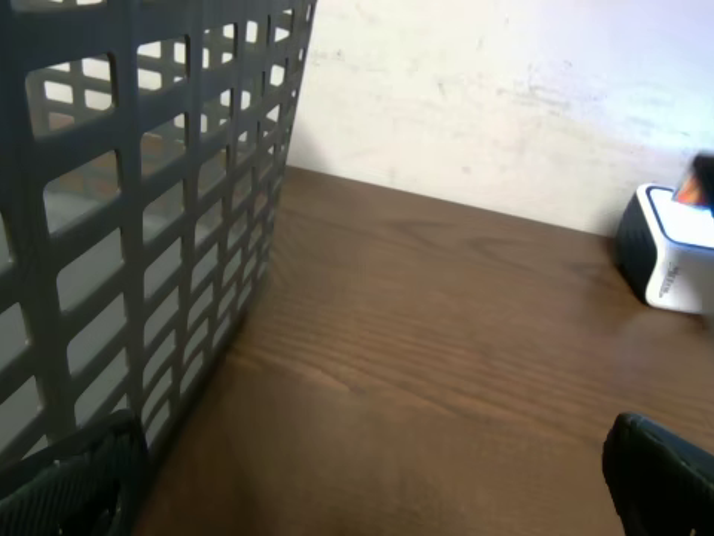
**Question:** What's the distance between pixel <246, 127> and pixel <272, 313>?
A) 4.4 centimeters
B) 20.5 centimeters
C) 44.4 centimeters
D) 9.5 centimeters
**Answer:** B

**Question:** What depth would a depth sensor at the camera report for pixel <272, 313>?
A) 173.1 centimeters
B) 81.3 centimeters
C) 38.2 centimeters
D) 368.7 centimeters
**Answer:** C

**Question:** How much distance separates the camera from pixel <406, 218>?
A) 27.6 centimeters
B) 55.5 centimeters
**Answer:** B

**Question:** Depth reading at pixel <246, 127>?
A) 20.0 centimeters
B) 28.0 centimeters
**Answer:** A

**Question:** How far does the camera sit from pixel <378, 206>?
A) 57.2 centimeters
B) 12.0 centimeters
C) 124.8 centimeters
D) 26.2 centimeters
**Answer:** A

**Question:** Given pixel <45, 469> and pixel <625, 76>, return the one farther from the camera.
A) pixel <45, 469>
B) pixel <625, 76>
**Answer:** B

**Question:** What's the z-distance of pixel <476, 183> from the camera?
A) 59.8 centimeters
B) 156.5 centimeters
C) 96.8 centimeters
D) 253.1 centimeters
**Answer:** A

